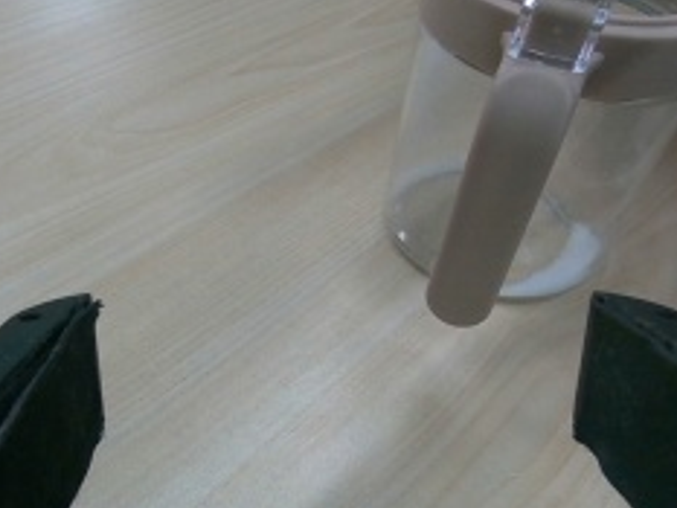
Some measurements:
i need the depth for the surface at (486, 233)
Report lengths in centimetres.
15.2 cm
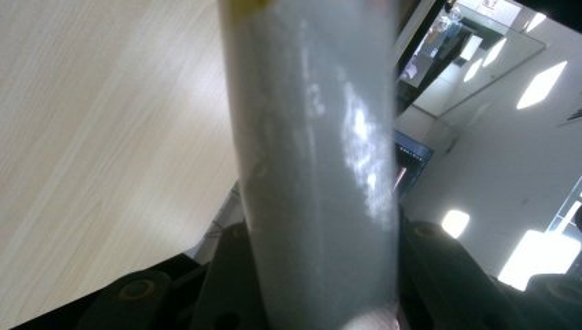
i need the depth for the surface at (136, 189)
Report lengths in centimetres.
33.1 cm
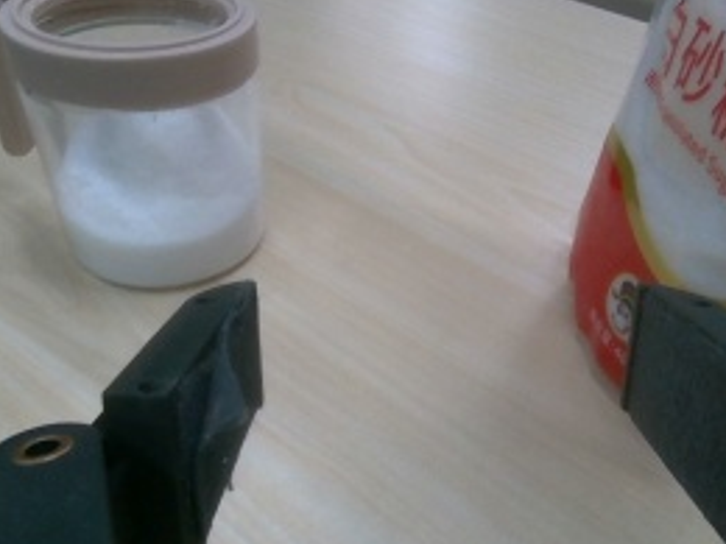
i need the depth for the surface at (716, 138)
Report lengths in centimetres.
15.7 cm
